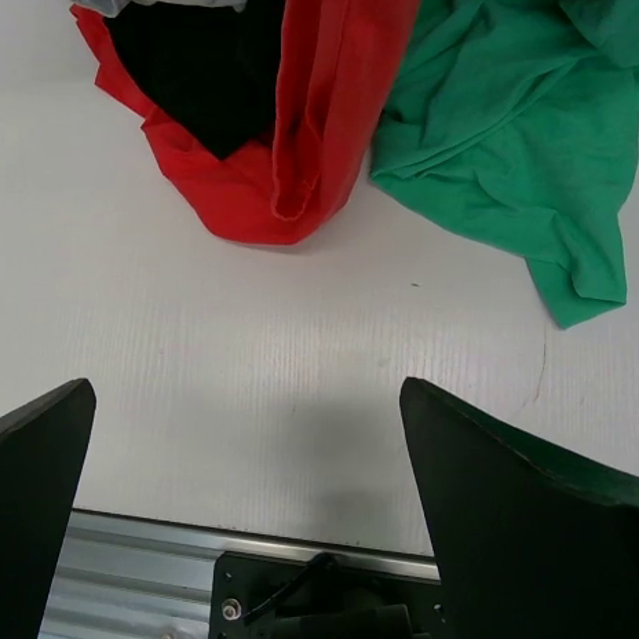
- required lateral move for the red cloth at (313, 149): right
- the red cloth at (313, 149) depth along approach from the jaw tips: 171 millimetres
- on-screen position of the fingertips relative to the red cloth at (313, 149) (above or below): below
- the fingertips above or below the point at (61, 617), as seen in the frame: above
